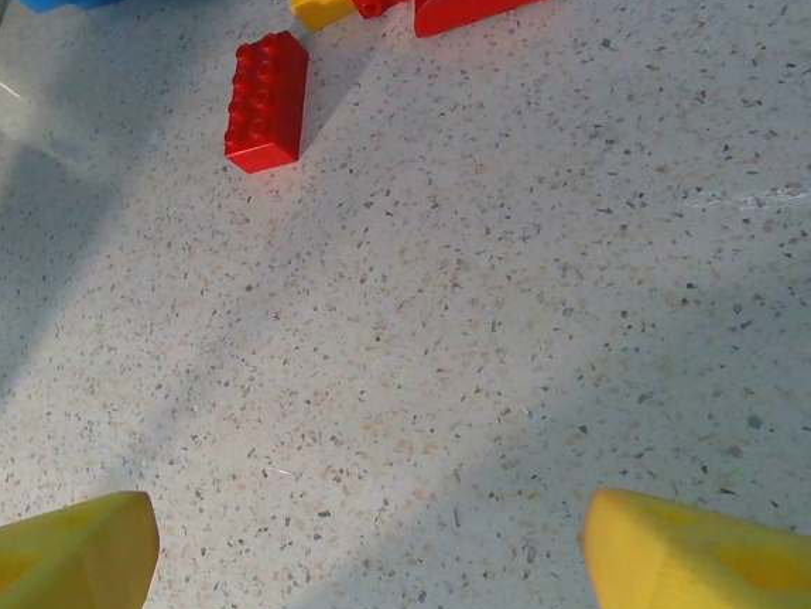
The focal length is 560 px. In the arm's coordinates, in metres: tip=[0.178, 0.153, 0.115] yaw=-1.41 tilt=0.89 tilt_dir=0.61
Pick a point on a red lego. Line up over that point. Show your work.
Red lego: pixel (263, 133)
Where the gripper would land: (524, 507)
Error right in the image ≈ -0.098 m
Error up in the image ≈ 0.166 m
Image right, in the arm's axes = (cos(yaw), sin(yaw)) = (cos(-1.41), sin(-1.41)) = (0.160, -0.987)
Image up, in the arm's axes = (-sin(yaw), cos(yaw)) = (0.987, 0.160)
Move = error right * image right + error up * image up = -0.098 * (0.160, -0.987) + 0.166 * (0.987, 0.160) = (0.148, 0.123) m
Target = tip + move = (0.178, 0.153) + (0.148, 0.123) = (0.326, 0.276) m
Length of the move = sqrt(0.148^2 + 0.123^2) = 0.192 m
Lined up already (within 0.02 m)? 0.192 >= 0.02, so no
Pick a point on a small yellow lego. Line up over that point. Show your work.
Small yellow lego: pixel (320, 2)
Where the gripper would land: (524, 507)
Error right in the image ≈ -0.071 m
Error up in the image ≈ 0.236 m
Image right, in the arm's axes = (cos(yaw), sin(yaw)) = (cos(-1.41), sin(-1.41)) = (0.160, -0.987)
Image up, in the arm's axes = (-sin(yaw), cos(yaw)) = (0.987, 0.160)
Move = error right * image right + error up * image up = -0.071 * (0.160, -0.987) + 0.236 * (0.987, 0.160) = (0.222, 0.108) m
Target = tip + move = (0.178, 0.153) + (0.222, 0.108) = (0.400, 0.261) m
Length of the move = sqrt(0.222^2 + 0.108^2) = 0.247 m
Lined up already (within 0.02 m)? 0.247 >= 0.02, so no
